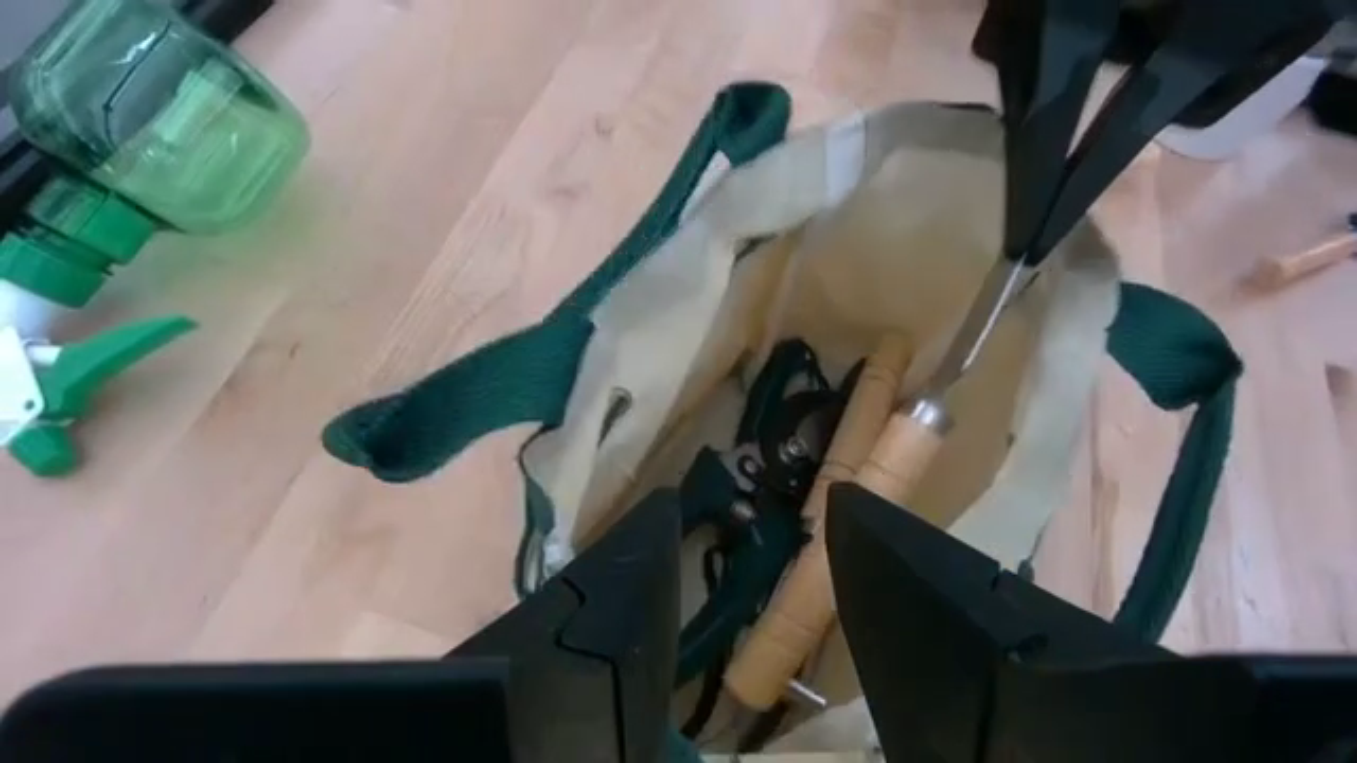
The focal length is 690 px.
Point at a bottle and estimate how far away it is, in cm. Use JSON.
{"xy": [149, 107], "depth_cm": 25.2}
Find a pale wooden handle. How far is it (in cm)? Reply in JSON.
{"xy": [1279, 272], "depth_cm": 39.3}
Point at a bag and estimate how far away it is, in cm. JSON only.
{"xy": [827, 274], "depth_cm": 26.7}
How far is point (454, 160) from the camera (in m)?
0.35
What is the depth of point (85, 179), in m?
0.25
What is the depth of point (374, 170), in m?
0.34
